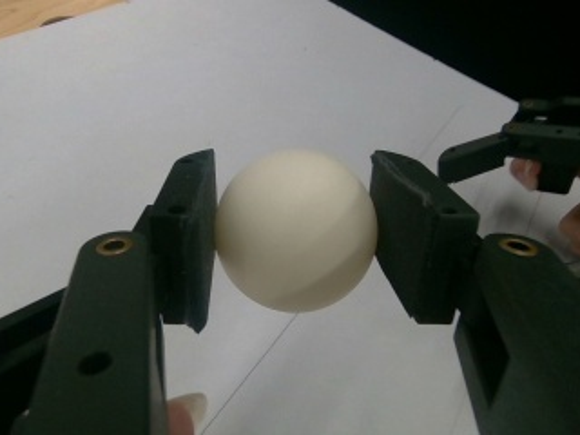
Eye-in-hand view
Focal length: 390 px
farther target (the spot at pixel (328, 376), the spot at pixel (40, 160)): The spot at pixel (40, 160)
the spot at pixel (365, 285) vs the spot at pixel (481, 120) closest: The spot at pixel (365, 285)
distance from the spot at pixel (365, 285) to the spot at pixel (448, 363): 5.9 cm
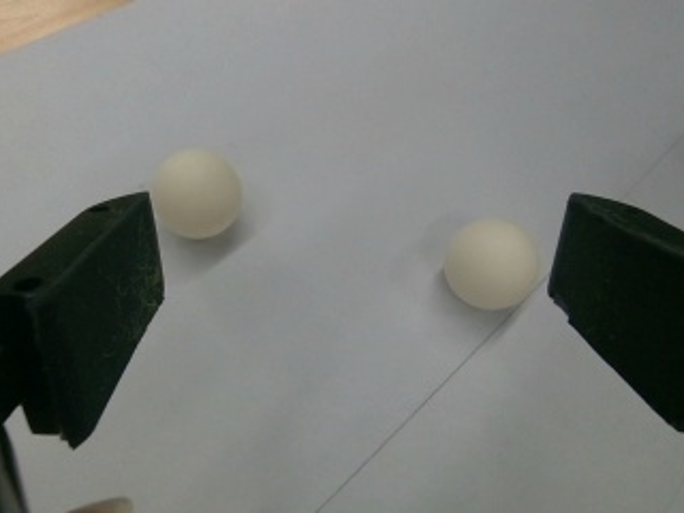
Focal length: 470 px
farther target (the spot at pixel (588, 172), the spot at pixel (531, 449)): The spot at pixel (588, 172)
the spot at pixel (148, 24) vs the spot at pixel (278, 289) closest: The spot at pixel (278, 289)
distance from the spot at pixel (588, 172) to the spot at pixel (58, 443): 29.4 cm
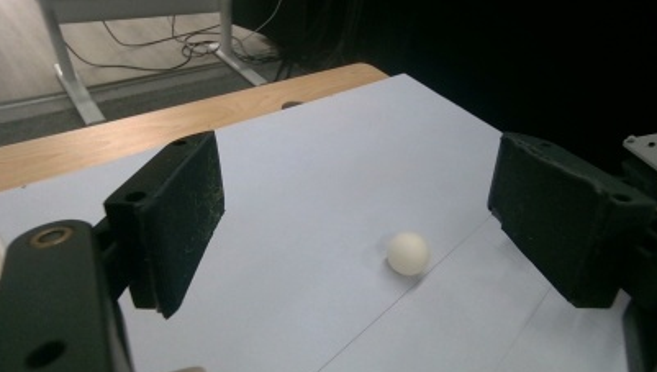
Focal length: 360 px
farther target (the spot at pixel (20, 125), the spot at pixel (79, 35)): The spot at pixel (79, 35)
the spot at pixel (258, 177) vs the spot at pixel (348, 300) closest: The spot at pixel (348, 300)
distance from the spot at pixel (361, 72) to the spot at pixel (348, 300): 52.1 cm
